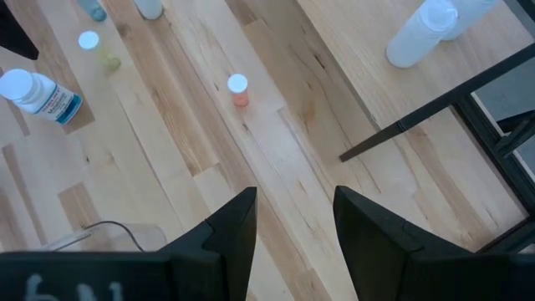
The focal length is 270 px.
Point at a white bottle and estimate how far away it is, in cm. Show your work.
Pixel: (431, 21)
Opposite edges: (408, 20), (435, 46)
Apparent size = sqrt((435 - 408)^2 + (46 - 20)^2) = 37 px
Real size ≈ 3.2 cm
Depth = focal length * real size / apparent size = 270 * 3.2 / 37 = 23.4 cm
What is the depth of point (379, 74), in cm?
26.8
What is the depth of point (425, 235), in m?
0.066
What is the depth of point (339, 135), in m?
0.410
